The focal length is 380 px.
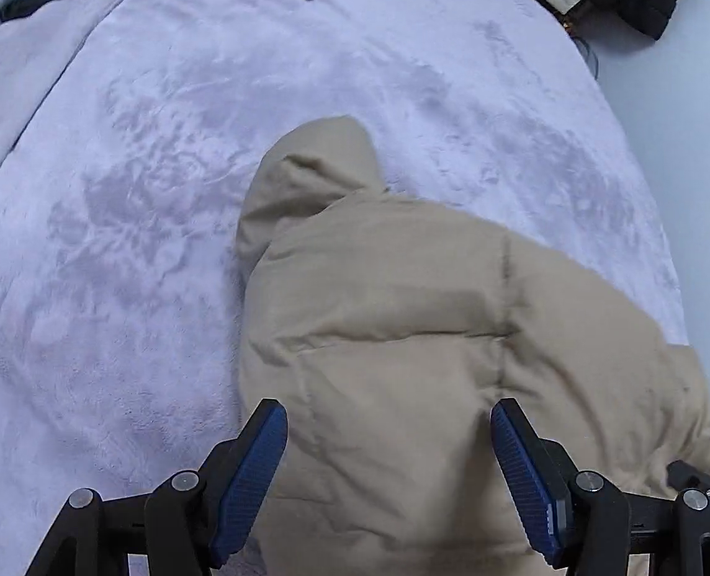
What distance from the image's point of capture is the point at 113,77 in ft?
0.961

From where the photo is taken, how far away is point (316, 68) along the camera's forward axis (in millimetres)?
381

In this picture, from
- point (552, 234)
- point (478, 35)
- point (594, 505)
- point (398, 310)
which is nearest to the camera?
point (594, 505)

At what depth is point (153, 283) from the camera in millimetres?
237

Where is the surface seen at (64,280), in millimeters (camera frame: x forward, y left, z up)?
(207, 200, 8)

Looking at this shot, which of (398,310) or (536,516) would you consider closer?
(536,516)

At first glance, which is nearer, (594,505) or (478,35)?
(594,505)

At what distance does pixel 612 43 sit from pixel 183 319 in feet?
6.934

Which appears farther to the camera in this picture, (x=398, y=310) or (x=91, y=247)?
(x=91, y=247)

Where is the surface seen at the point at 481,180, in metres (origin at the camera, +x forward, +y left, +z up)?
(0.410, -0.143, 0.125)

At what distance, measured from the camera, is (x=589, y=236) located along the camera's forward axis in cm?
46.4

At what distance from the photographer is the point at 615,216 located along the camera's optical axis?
50.3cm

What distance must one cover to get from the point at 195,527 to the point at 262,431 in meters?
0.038

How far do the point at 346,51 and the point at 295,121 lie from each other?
0.502ft

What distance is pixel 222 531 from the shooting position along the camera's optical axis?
65mm

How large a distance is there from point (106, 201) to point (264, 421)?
0.239m

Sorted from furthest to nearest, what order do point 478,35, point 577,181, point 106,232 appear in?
point 478,35, point 577,181, point 106,232

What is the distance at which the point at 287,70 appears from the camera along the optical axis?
14.41 inches

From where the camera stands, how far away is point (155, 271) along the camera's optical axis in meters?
0.241

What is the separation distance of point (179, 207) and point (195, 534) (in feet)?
0.836

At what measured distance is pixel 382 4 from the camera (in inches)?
20.00

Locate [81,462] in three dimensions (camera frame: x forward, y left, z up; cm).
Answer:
(18.7, 18.5, -11.1)

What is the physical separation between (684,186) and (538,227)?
1172 millimetres
